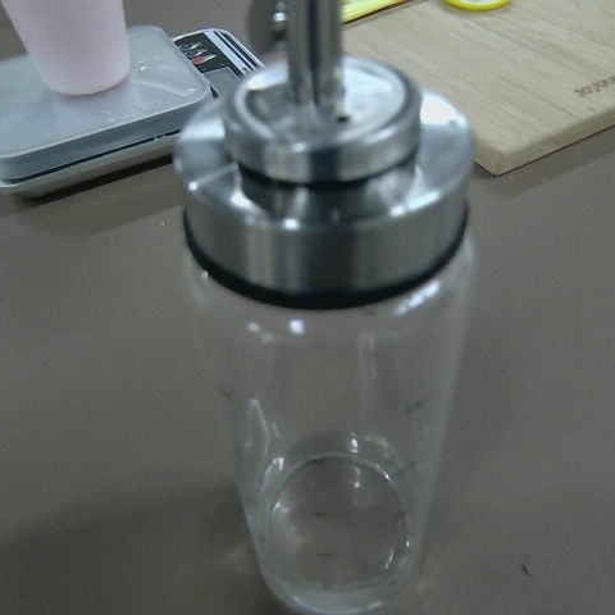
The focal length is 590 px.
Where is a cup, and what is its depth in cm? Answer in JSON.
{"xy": [74, 39], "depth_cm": 35.3}
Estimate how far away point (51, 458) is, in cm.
25.0
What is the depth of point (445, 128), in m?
0.142
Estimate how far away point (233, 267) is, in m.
0.122
